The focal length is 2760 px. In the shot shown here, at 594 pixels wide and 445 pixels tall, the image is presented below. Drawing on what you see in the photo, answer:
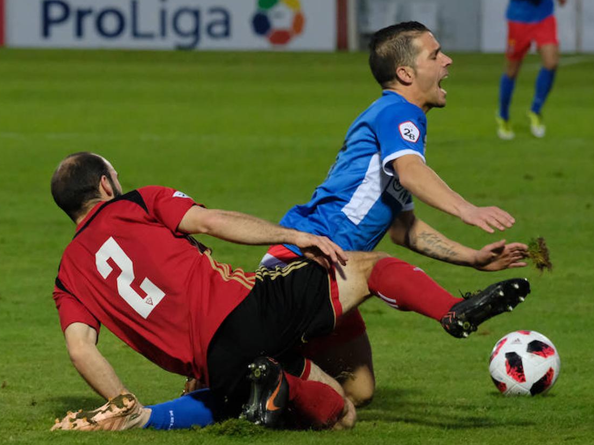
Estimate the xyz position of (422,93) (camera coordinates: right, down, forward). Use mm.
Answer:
(529, -544, 11639)

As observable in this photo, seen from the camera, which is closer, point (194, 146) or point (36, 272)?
point (36, 272)

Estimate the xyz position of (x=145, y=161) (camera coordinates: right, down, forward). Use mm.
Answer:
(-1730, -690, 31454)

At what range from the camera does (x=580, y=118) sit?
4233cm

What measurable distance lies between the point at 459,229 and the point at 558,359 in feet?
33.1

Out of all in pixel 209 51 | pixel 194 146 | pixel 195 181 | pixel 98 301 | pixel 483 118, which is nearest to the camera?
pixel 98 301

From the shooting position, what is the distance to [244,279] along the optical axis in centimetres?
1094

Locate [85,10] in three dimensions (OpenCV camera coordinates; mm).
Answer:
(-5838, -5860, 76269)

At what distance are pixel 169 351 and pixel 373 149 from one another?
1363 millimetres

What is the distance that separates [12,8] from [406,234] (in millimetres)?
65348

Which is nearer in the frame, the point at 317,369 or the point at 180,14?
the point at 317,369

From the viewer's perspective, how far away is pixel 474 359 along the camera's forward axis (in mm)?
14618

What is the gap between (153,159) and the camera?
3197cm

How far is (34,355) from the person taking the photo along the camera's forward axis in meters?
14.6

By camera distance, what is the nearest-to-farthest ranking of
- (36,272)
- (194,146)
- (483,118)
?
(36,272), (194,146), (483,118)

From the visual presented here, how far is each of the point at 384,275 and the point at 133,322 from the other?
100 centimetres

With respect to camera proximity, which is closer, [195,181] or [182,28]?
[195,181]

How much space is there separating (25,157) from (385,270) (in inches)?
855

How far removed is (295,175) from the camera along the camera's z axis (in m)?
29.7

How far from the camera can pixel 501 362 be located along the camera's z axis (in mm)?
12939

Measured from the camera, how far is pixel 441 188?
34.9ft

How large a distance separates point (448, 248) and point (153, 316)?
1.68m

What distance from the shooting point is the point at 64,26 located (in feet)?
251
